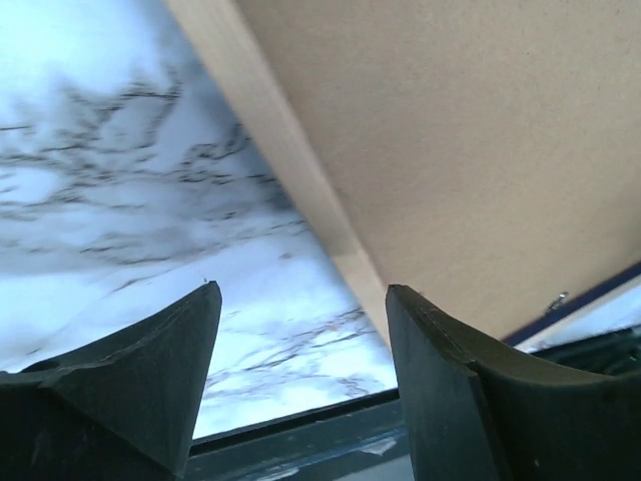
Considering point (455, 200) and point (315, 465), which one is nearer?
point (455, 200)

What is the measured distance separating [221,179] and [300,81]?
0.149 feet

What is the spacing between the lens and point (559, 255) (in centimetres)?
25.3

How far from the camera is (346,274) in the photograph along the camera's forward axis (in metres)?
0.196

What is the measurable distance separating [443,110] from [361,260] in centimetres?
7.7

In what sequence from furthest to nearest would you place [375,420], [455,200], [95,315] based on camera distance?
1. [375,420]
2. [455,200]
3. [95,315]

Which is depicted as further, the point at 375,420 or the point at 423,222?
the point at 375,420

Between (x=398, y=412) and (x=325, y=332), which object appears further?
(x=398, y=412)

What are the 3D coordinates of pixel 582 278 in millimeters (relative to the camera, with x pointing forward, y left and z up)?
(284, -190, -24)

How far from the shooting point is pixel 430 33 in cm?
13.5

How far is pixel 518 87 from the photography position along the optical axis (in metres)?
0.162

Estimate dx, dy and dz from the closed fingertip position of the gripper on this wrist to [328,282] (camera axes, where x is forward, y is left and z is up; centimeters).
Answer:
(5.2, -0.9, 0.0)

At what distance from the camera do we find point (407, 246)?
19.7cm

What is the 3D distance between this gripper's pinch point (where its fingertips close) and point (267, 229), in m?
0.035

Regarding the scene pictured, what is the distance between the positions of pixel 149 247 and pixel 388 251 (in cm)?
10.8

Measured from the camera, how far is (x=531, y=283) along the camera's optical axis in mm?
262

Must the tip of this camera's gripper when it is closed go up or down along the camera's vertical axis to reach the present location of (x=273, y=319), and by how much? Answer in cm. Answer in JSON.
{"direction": "down", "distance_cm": 2.0}

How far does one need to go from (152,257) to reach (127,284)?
0.017 metres

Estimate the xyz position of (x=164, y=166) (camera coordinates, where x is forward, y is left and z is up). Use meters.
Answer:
(0.135, 0.055, 0.027)

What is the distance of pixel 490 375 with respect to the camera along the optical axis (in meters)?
0.065

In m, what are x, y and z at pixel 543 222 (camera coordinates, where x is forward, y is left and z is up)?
(0.225, -0.127, 0.013)

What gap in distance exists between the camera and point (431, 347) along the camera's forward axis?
0.093m

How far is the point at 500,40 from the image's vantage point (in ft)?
0.478

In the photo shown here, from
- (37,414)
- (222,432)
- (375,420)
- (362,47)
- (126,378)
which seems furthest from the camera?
(375,420)

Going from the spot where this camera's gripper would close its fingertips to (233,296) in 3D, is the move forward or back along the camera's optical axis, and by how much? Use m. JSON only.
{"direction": "forward", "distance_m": 0.036}

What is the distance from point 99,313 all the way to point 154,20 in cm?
11.8

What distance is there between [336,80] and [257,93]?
0.090 ft
